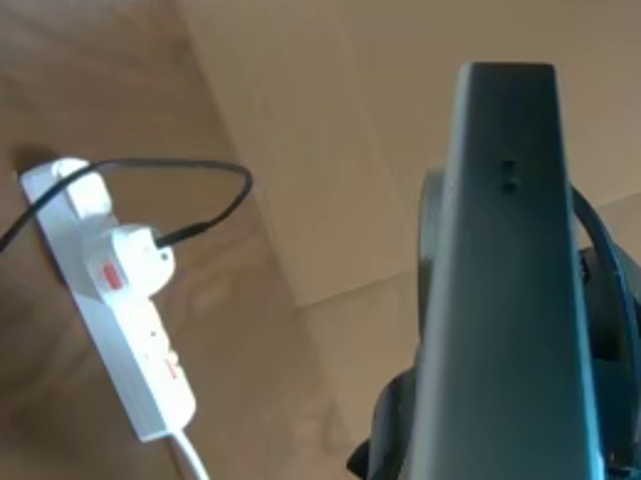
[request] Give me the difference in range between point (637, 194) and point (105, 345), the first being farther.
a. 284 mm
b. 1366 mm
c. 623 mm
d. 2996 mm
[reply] a
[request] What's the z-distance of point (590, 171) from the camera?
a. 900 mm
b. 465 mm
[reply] a
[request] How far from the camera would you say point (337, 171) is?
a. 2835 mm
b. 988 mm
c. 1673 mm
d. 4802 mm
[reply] b
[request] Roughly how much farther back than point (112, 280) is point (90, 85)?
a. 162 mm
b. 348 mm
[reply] a
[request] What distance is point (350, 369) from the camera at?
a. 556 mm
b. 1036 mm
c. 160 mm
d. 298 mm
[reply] b
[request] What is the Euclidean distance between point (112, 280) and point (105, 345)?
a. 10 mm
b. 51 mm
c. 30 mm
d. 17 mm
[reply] b
